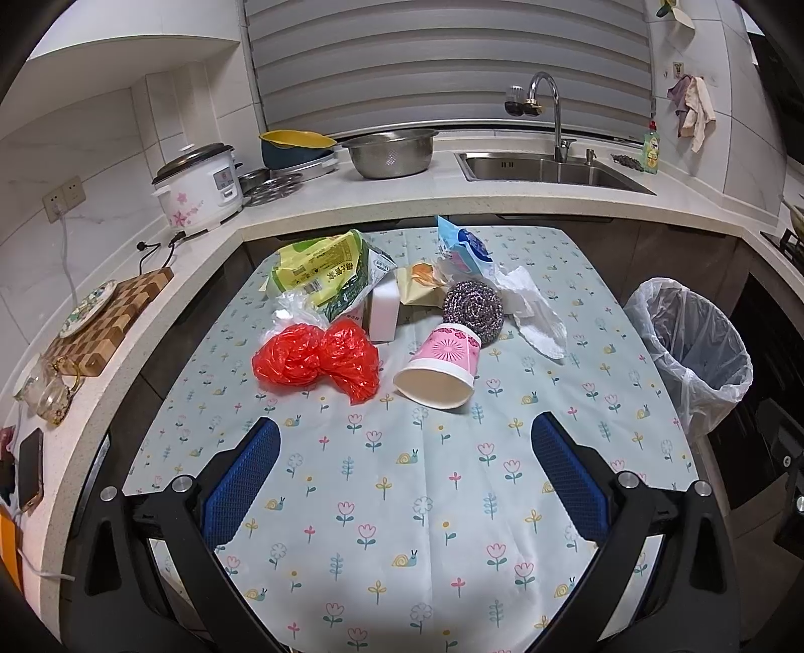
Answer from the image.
Horizontal position check: is the pink paper cup right or left of the red plastic bag at (294,356) in the image?
Options: left | right
right
Is a gripper opening of 20 centimeters too small to fit around the pink paper cup?
Options: Yes | No
No
